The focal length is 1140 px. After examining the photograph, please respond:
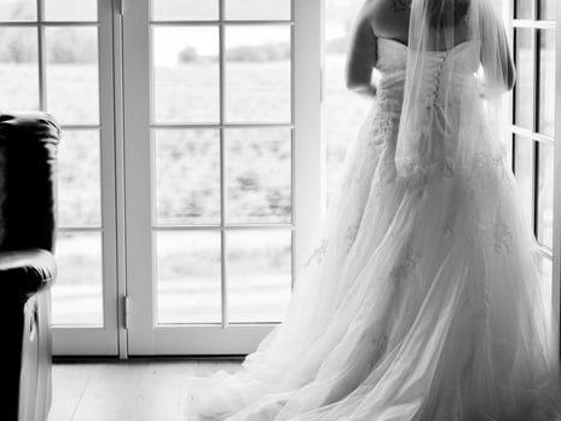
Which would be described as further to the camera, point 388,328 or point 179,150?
point 179,150

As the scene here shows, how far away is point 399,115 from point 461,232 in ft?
1.47

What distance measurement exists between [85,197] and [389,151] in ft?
4.59

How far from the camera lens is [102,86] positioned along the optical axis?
4.33 m

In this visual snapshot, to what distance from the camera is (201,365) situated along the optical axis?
4.43 m

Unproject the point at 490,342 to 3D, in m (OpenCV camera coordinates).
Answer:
(0.64, 0.40, 3.49)

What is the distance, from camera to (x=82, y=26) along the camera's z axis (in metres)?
4.29

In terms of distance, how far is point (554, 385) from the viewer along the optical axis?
3533 mm

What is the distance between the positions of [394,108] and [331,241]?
496 mm

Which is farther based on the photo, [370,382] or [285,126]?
[285,126]

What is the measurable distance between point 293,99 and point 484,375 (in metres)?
1.38

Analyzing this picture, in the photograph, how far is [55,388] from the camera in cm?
417

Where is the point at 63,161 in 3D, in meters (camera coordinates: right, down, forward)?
(-0.85, -0.19, 4.49)

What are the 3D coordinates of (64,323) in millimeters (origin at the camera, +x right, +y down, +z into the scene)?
(-847, 442, 4549)

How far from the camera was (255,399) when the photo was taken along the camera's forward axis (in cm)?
376

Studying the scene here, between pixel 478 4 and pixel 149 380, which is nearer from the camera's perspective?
pixel 478 4

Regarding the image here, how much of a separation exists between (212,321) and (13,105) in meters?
1.13

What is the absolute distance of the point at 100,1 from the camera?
4278 mm

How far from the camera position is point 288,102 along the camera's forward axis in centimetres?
438

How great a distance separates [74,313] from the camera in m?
4.56

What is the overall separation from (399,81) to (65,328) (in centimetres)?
172
